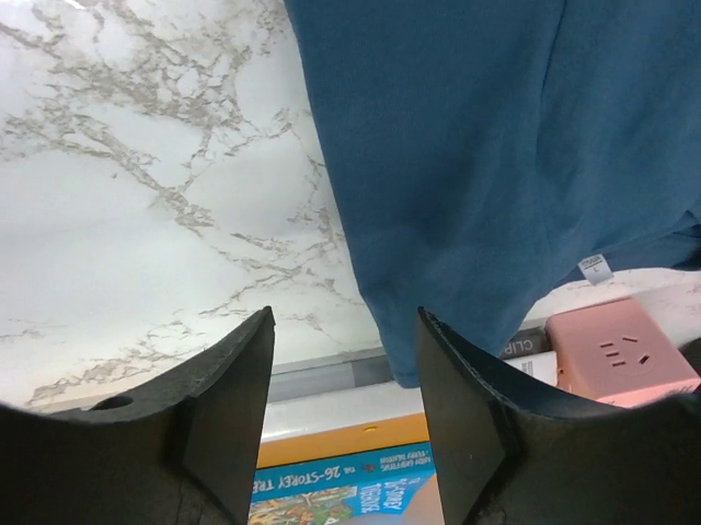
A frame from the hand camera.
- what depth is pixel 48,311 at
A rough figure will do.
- 8 inches
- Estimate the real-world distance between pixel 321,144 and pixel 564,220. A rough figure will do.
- 4 inches
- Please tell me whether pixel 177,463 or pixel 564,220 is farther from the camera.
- Pixel 564,220
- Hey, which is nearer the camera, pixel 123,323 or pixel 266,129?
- Pixel 266,129
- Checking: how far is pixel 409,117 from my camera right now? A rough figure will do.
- 6 inches
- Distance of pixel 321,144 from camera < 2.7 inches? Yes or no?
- No
